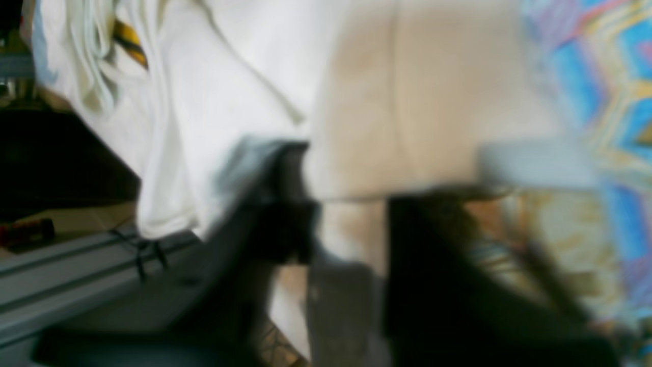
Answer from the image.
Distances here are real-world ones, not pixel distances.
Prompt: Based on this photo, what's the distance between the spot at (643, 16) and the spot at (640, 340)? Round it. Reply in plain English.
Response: The estimated distance from the spot at (640, 340) to the spot at (643, 16) is 9 centimetres.

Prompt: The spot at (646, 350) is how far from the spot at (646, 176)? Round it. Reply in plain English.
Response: The distance from the spot at (646, 176) to the spot at (646, 350) is 5 centimetres.

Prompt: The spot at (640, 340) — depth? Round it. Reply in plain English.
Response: From the look of it, the spot at (640, 340) is 8 centimetres from the camera.

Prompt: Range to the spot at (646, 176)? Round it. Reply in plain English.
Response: The camera sees the spot at (646, 176) at a depth of 7 centimetres.

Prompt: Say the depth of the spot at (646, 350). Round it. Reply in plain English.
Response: From where the picture was taken, the spot at (646, 350) is about 8 centimetres away.

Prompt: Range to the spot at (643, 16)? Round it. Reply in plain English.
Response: Relative to the camera, the spot at (643, 16) sits at a depth of 7 centimetres.

